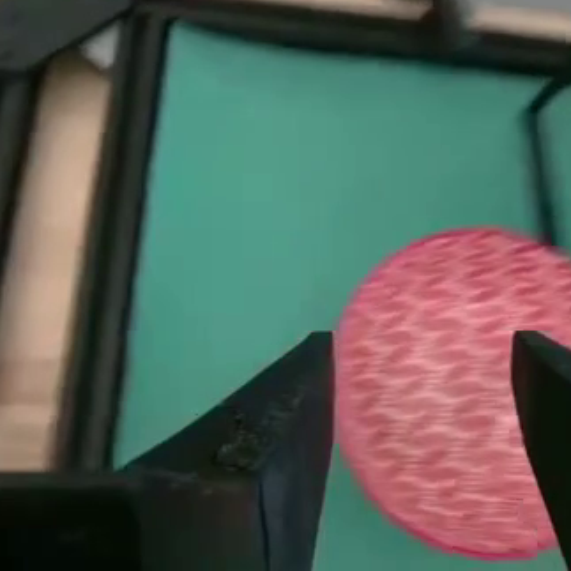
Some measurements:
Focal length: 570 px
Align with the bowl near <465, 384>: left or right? Right
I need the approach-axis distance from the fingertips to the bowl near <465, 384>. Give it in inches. About 3.7 inches
